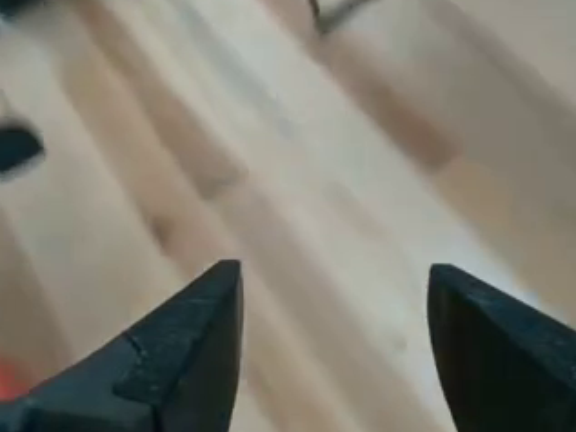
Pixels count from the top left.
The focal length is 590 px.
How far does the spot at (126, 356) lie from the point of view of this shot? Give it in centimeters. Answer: About 6.9 cm
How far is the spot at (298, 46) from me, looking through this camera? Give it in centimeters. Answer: About 45.3 cm
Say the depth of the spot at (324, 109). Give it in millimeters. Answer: About 429 mm
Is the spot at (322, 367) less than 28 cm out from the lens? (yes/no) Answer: No
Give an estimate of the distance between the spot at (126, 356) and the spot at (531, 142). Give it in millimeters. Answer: About 374 mm
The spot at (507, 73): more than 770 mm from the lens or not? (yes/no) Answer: No
